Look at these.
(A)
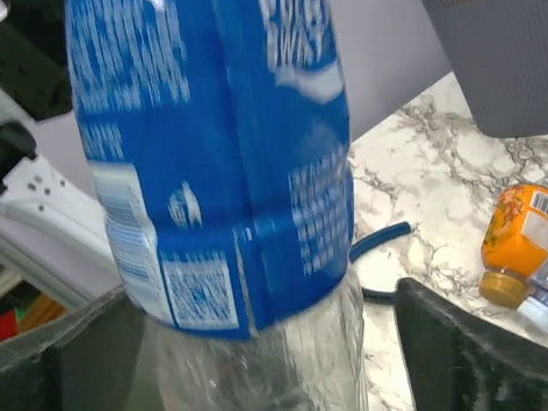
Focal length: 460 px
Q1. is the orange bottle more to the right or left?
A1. right

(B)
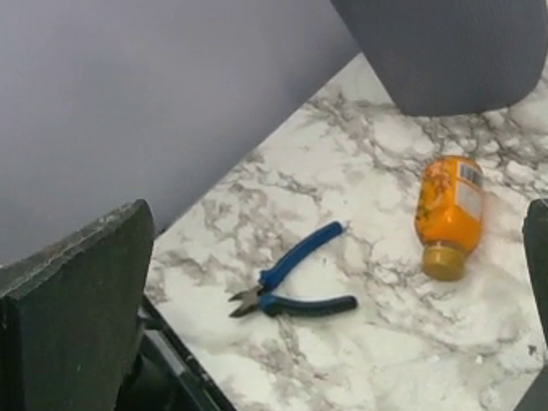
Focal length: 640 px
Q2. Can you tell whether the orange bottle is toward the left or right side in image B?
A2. right

